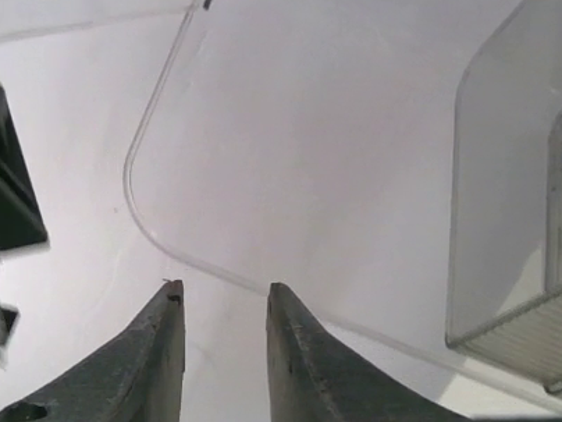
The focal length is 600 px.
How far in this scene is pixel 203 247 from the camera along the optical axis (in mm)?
592

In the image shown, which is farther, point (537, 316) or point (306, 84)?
point (306, 84)

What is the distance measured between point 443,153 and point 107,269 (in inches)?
13.55

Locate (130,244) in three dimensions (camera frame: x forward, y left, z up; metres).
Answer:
(0.589, 0.152, -0.033)

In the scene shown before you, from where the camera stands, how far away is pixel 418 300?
0.613 m

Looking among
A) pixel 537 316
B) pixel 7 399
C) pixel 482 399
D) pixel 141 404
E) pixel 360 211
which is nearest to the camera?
pixel 141 404

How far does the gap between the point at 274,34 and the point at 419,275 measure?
0.271 metres

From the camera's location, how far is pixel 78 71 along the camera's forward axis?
21.09 inches

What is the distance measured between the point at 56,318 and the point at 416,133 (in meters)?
0.407

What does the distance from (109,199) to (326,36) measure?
9.98 inches

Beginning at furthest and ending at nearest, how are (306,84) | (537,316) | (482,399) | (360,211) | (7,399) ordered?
(7,399) → (360,211) → (306,84) → (482,399) → (537,316)

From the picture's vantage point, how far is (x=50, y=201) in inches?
22.52

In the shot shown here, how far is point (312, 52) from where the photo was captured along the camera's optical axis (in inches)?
21.20

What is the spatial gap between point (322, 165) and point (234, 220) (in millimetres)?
100

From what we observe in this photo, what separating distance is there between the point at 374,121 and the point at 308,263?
0.152 metres

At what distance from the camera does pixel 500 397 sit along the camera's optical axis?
1.602 feet

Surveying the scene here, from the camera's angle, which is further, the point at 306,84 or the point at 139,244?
the point at 139,244

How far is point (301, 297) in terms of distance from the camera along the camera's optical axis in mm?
610

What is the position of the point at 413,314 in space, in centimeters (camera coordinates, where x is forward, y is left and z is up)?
(61.7, -13.3, -10.4)

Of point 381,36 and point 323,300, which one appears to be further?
point 323,300

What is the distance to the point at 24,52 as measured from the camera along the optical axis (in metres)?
0.528

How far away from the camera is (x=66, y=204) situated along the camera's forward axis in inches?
22.57

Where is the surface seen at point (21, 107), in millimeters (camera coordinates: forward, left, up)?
(544, 243, 96)
